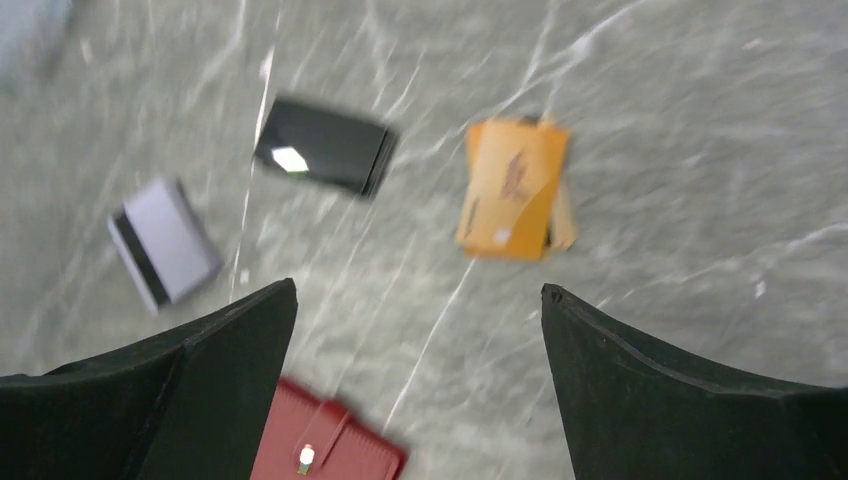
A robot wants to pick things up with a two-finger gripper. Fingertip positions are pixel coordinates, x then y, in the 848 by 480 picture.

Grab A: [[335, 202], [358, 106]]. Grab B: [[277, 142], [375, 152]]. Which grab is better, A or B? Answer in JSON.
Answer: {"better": "A", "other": "too_narrow"}

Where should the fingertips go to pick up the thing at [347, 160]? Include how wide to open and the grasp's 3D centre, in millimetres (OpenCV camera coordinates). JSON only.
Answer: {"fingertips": [[305, 197], [343, 98]], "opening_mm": 77, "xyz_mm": [-77, -65, 313]}

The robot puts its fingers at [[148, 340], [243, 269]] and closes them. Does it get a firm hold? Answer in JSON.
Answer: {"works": false, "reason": "slips"}

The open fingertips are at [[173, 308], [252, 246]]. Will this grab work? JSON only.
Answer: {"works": false, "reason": "finger_hits_object"}

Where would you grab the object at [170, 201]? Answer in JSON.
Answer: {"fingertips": [[128, 277], [208, 216]]}

